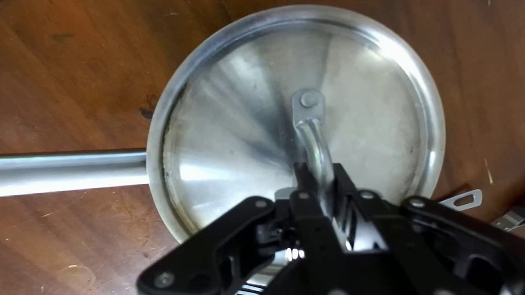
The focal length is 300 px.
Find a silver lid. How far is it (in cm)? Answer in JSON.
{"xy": [229, 139], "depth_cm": 18.0}
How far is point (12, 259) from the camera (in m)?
0.282
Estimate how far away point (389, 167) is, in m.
0.193
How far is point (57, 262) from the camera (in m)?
0.292
